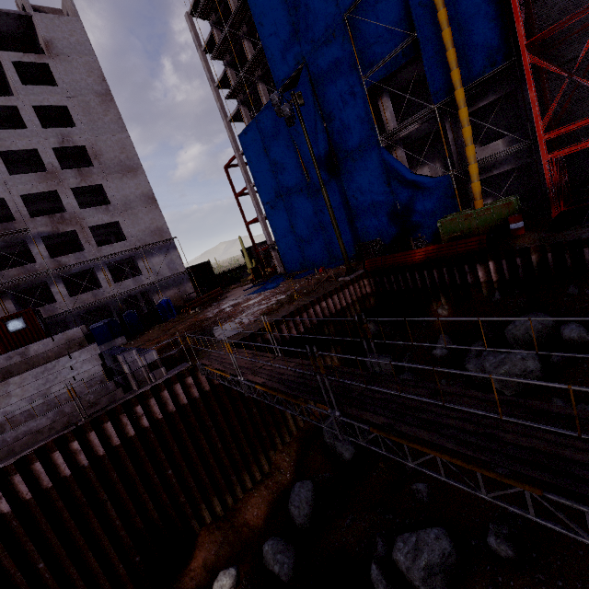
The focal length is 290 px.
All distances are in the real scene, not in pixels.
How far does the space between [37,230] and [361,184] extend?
29899mm

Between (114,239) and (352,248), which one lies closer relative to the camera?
(352,248)

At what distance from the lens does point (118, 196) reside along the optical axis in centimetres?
3186

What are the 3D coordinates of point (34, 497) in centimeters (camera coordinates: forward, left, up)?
(898, 792, -619)

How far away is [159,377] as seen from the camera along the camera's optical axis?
11727 mm

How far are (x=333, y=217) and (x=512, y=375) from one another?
12570mm

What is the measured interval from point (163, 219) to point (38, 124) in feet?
44.1

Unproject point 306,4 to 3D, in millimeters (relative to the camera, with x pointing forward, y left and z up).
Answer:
(20969, -819, 20674)

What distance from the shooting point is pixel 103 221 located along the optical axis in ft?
101

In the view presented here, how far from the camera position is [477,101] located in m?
17.4

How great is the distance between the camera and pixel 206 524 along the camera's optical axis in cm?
1200

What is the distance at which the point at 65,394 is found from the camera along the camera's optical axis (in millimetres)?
10117

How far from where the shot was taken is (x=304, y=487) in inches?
451

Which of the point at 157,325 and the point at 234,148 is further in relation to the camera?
the point at 234,148

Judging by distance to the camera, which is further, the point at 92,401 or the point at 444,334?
the point at 444,334

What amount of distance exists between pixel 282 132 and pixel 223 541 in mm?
29102

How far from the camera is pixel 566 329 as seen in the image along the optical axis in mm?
8883

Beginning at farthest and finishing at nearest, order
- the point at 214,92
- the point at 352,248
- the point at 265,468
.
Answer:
the point at 214,92 → the point at 352,248 → the point at 265,468

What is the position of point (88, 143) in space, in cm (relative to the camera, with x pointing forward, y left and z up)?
(3059, 2137, 1573)

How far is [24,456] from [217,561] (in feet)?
24.7

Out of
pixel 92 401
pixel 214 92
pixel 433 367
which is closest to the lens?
pixel 433 367

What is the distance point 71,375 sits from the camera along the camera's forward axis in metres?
10.2

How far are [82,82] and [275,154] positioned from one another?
21938 mm
